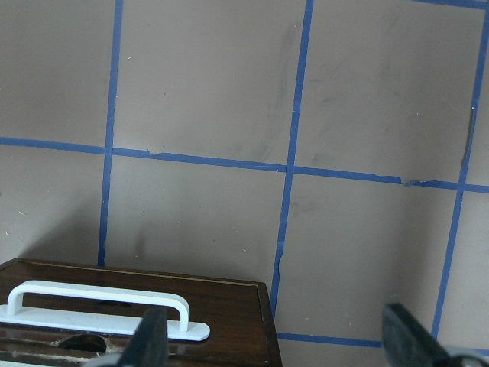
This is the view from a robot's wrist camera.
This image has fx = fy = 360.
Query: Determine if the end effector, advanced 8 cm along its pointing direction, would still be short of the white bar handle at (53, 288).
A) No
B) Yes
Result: B
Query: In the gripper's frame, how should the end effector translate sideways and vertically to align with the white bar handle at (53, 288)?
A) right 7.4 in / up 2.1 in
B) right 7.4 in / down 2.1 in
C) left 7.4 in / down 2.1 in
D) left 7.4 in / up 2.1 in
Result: C
